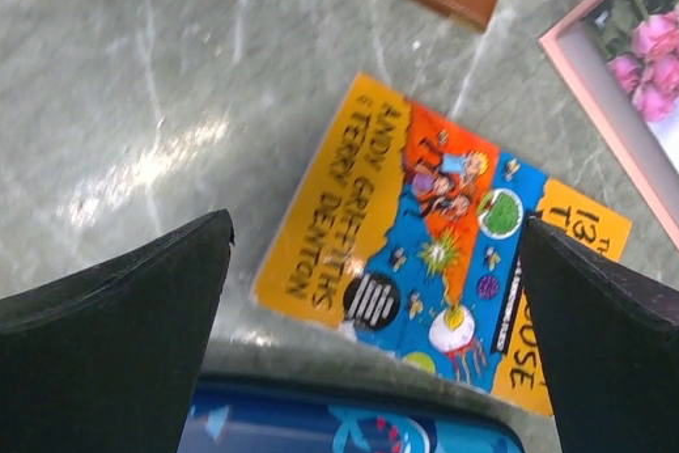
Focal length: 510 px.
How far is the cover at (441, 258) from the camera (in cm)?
28.0
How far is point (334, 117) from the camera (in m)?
0.267
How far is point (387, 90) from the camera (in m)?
0.275
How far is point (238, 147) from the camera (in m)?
0.274
